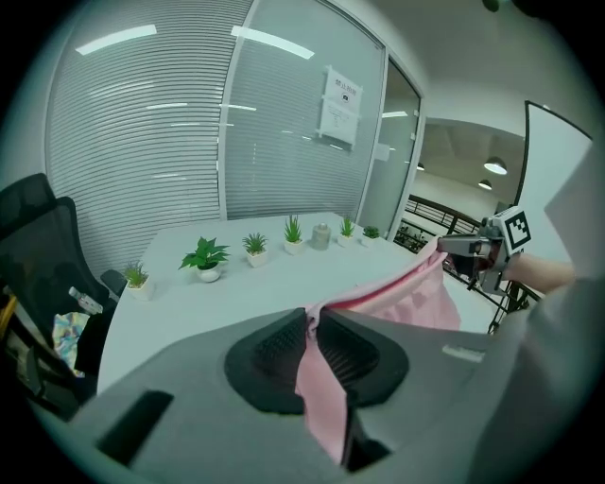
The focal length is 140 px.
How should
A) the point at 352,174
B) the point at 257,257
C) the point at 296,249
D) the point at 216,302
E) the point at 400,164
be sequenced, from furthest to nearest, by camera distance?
the point at 400,164, the point at 352,174, the point at 296,249, the point at 257,257, the point at 216,302

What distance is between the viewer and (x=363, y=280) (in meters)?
0.394

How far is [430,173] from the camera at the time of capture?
367.4 cm

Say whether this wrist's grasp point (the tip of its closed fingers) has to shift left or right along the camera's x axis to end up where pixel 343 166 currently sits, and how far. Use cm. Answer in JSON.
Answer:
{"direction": "right", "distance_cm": 25.8}

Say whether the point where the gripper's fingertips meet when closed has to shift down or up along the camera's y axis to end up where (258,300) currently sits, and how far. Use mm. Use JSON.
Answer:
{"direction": "down", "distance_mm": 81}

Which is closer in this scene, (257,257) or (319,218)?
(257,257)

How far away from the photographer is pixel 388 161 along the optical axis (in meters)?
1.491

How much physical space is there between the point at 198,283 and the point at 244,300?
0.437ft

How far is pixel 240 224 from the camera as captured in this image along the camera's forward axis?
2.059 feet

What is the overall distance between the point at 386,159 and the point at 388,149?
0.118 metres

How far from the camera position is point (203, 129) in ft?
1.508

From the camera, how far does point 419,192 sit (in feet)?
13.957

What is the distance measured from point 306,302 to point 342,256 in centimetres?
24.2

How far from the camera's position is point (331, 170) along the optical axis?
929 millimetres

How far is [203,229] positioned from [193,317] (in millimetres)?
447

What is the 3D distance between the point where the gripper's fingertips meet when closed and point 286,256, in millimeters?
351

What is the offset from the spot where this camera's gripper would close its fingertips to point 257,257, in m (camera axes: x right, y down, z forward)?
(-0.142, -0.004, 0.261)

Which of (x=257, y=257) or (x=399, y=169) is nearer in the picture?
(x=257, y=257)

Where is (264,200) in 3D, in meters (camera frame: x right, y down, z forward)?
(-0.248, -0.222, 0.789)

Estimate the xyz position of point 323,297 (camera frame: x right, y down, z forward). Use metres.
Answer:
(0.039, 0.138, 0.324)

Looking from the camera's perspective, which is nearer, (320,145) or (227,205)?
(227,205)

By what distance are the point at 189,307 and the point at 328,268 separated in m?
0.371

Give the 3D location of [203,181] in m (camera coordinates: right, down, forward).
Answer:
(-0.497, -0.280, 0.569)

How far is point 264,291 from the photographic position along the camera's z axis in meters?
0.316

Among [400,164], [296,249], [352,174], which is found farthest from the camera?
[400,164]

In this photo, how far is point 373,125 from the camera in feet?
3.000

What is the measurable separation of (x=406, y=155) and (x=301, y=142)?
62.44 inches
